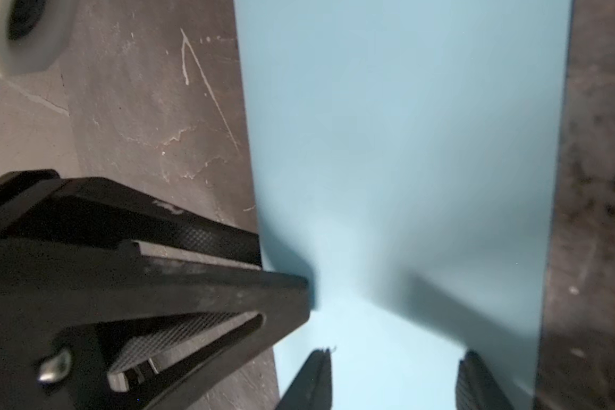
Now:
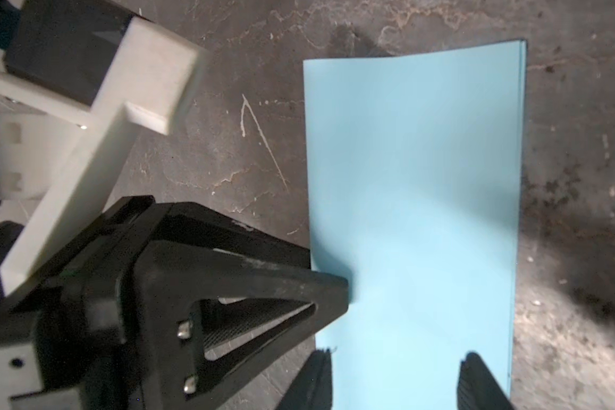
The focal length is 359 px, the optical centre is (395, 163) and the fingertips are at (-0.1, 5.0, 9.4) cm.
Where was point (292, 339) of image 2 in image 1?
[232, 361]
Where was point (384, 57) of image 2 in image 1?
out of view
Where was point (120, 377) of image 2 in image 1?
out of view
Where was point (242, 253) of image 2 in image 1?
[168, 245]
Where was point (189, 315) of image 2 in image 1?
[58, 348]
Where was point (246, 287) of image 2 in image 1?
[150, 302]
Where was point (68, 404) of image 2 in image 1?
out of view
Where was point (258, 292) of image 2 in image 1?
[171, 306]
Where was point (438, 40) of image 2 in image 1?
out of view
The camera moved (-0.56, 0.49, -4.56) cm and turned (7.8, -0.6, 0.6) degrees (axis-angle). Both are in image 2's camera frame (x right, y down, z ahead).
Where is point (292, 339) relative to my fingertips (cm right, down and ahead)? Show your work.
Match in image 1: (232, 361)
Lens distortion: small
Without the rotation = (232, 361) rotated by (-7.8, 0.6, -0.6) degrees = (224, 431)
Disparity in y = 431 − 339 = 92 px
Pixels from centre = 431 − 163 = 268 px
Depth = (focal length × move down − pixels from centre × move ahead) ÷ disparity = (359 × 0.49 − 268 × (-4.56)) ÷ 92 = (175.91 − (-1222.08)) ÷ 92 = 1397.99 ÷ 92 = 15.2 cm
Right of the camera ≈ -4.3 cm
Down from the camera ≈ 7.0 cm
From the fingertips = (right, down, depth) − fingertips = (-4.3, 7.0, 15.2) − (-0.1, 5.0, 9.4) = (-4.2, 2.0, 5.8) cm
Is that point where the fingertips would close? no
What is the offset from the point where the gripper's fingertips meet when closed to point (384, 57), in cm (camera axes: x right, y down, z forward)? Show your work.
Match in image 1: out of view, so can't triangulate
Estimated depth ≈ 14.6 cm
Right of the camera ≈ -0.4 cm
Down from the camera ≈ -4.1 cm
From the fingertips = (right, down, depth) − fingertips = (-0.4, -4.1, 14.6) − (-0.1, 5.0, 9.4) = (-0.3, -9.1, 5.2) cm
Is that point where the fingertips would close? no
